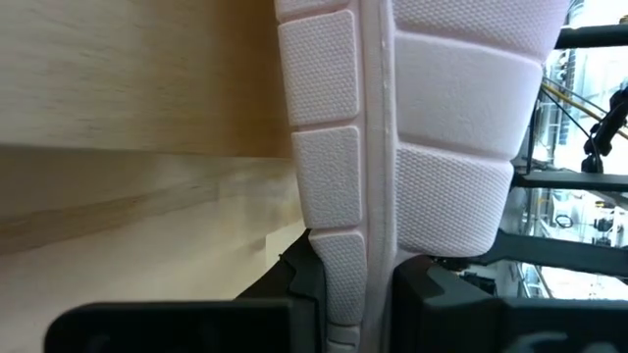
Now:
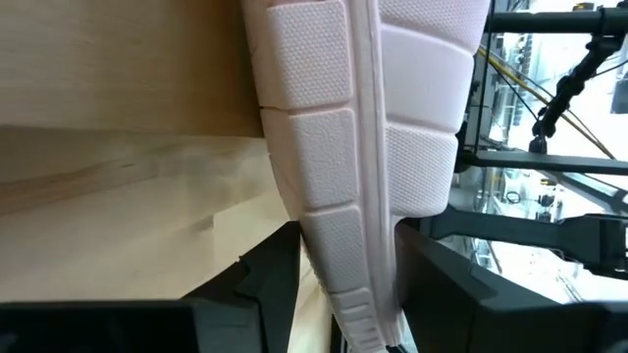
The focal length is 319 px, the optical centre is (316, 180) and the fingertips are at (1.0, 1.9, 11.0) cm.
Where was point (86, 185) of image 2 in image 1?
[161, 206]
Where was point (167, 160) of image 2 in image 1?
[227, 183]
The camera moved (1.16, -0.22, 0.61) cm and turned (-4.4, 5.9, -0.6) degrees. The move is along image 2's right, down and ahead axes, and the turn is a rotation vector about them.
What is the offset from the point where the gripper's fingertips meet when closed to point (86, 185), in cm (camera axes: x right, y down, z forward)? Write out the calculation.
In image 1: (161, 206)
Lens distortion: small
Corrected for the turn = (161, 206) rotated by (4.4, -5.9, 0.6) degrees = (119, 180)
Disparity in x = 119 - 86 = 33 px
Pixels from centre = 119 - 316 = -197 px
Depth = (focal length * move right - pixels from centre * move ahead) / disparity = (319 * 1.16 - (-197) * 0.61) / 33 = (370.04 - (-120.17)) / 33 = 490.21 / 33 = 14.9 cm
Right of the camera = (x - centre x) * depth / focal length = (86 - 316) * 14.9 / 319 = -10.7 cm
Down from the camera = (y - centre y) * depth / focal length = (185 - 180) * 14.9 / 319 = 0.2 cm
Offset = (right, down, depth) - fingertips = (-10.7, 0.2, 14.9) - (1.0, 1.9, 11.0) = (-11.7, -1.7, 3.9) cm
Between the fingers? no
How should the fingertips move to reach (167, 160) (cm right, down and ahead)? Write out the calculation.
In image 1: (227, 183)
Lens distortion: small
Corrected for the turn = (227, 183) rotated by (4.4, -5.9, 0.6) degrees = (190, 157)
Disparity in x = 190 - 167 = 23 px
Pixels from centre = 190 - 316 = -126 px
Depth = (focal length * move right - pixels from centre * move ahead) / disparity = (319 * 1.16 - (-126) * 0.61) / 23 = (370.04 - (-76.86)) / 23 = 446.9 / 23 = 19.4 cm
Right of the camera = (x - centre x) * depth / focal length = (167 - 316) * 19.4 / 319 = -9.1 cm
Down from the camera = (y - centre y) * depth / focal length = (160 - 180) * 19.4 / 319 = -1.2 cm
Offset = (right, down, depth) - fingertips = (-9.1, -1.2, 19.4) - (1.0, 1.9, 11.0) = (-10.1, -3.1, 8.4) cm
Between the fingers? no
